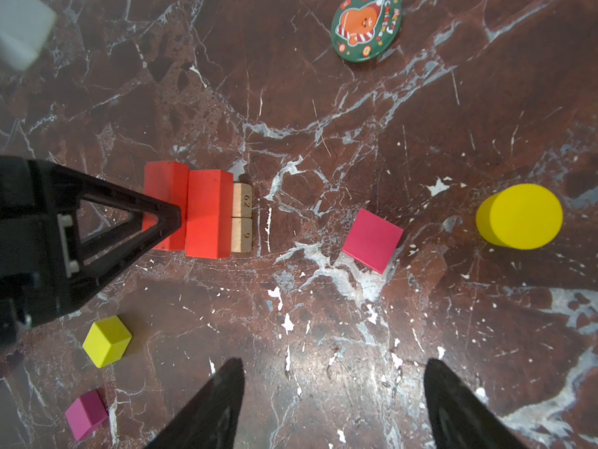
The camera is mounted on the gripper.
<question>Is the yellow cube at (107,340) closer to the right or left edge of the photo?</question>
<answer>Left</answer>
<question>If y counts upward from the bottom of the image, does max(y of the red block at (209,183), y of the yellow cube at (107,340)) equal the y of the red block at (209,183)?</question>
<answer>Yes</answer>
<question>If the arm was aimed at the yellow cube at (107,340) but stopped at the red block at (209,183), on which side of its target did it miss, right or left?</question>
<answer>Right</answer>
<question>If the centre marker had to be moved to sit on the red block at (209,183), should the marker go right or left?</question>
<answer>Left</answer>
